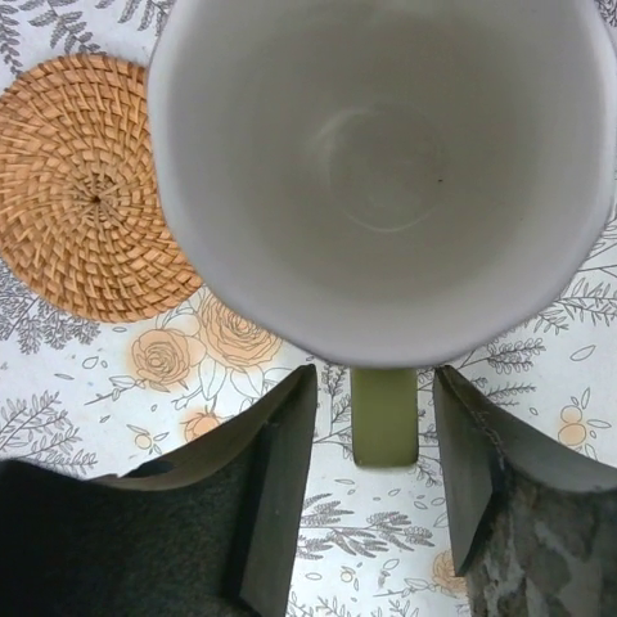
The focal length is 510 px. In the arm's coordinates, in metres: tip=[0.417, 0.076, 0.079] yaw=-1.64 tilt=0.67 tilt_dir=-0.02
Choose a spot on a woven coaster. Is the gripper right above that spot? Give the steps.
Woven coaster: pixel (66, 193)
Going straight down, the gripper lands at: (375, 377)
Error right in the image ~ -0.129 m
Error up in the image ~ 0.056 m
Image right, in the arm's axes = (cos(yaw), sin(yaw)) = (cos(-1.64), sin(-1.64)) = (-0.069, -0.998)
Image up, in the arm's axes = (-sin(yaw), cos(yaw)) = (0.998, -0.069)
Move = error right * image right + error up * image up = -0.129 * (-0.069, -0.998) + 0.056 * (0.998, -0.069) = (0.065, 0.125) m
Goal = tip + move = (0.417, 0.076) + (0.065, 0.125) = (0.482, 0.201) m
Distance to move = sqrt(0.065**2 + 0.125**2) = 0.141 m
Lined up (within 0.02 m)? 0.141 >= 0.02, so no
